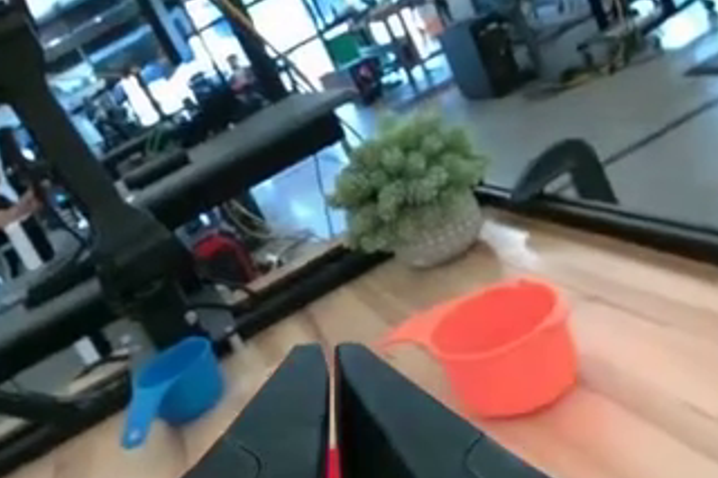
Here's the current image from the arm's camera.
Input: my fingertips and the orange cup near column 523, row 342, less than 10cm apart? (Y/N)
Output: N
